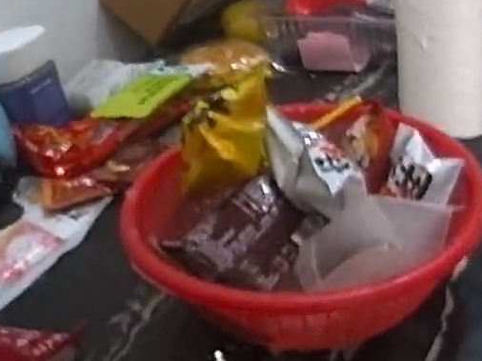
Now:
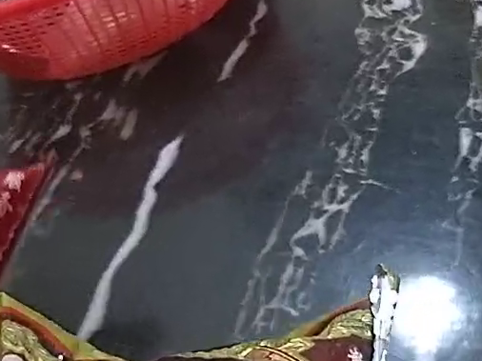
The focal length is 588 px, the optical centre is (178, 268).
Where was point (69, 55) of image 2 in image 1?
[297, 340]
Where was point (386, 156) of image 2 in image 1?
out of view
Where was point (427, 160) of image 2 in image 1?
out of view
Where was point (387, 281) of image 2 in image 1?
out of view
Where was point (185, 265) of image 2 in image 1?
out of view
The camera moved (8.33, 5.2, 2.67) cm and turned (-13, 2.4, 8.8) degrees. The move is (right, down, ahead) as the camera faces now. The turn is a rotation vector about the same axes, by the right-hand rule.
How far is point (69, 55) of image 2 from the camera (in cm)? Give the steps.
Same point in image 1: (297, 340)
Lens distortion: too large to triangulate
Estimated depth ≈ 21.9 cm
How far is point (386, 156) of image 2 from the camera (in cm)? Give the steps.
Same point in image 1: out of view, so can't triangulate
Estimated depth ≈ 17.6 cm
